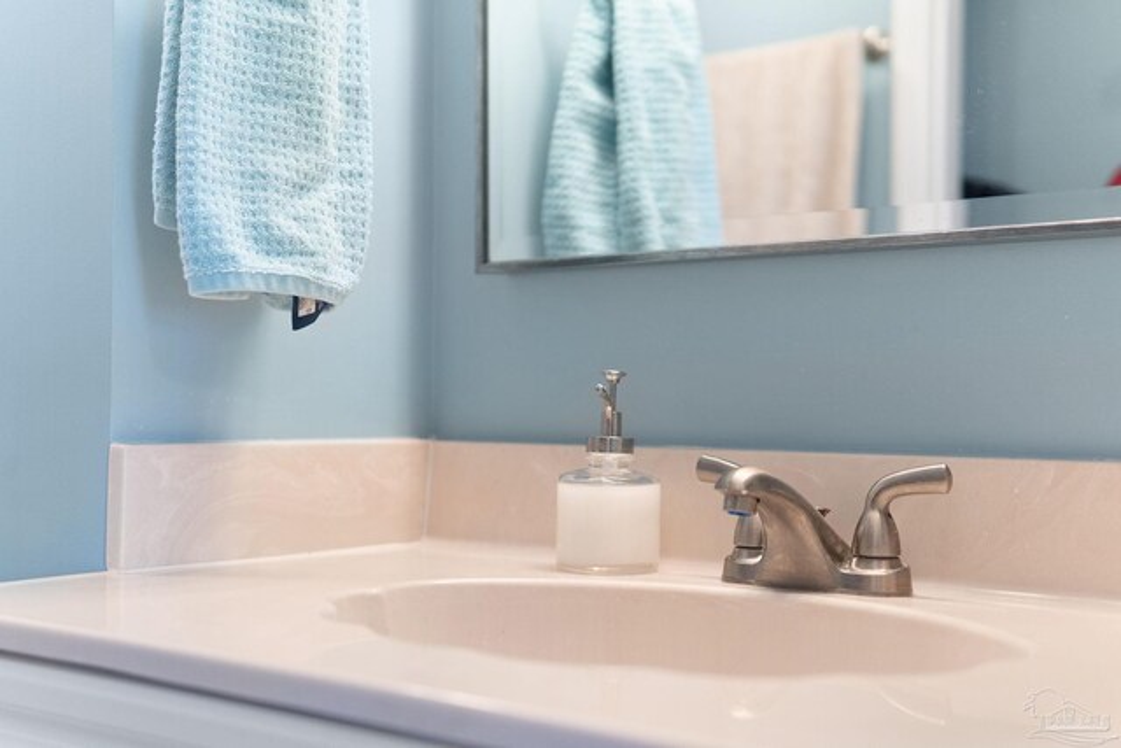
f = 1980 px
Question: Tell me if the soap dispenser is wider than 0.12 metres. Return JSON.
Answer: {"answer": false}

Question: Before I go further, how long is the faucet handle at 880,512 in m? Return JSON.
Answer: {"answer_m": 0.08}

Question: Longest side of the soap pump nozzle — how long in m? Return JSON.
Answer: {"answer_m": 0.06}

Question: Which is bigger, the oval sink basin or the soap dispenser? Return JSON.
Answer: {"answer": "oval sink basin"}

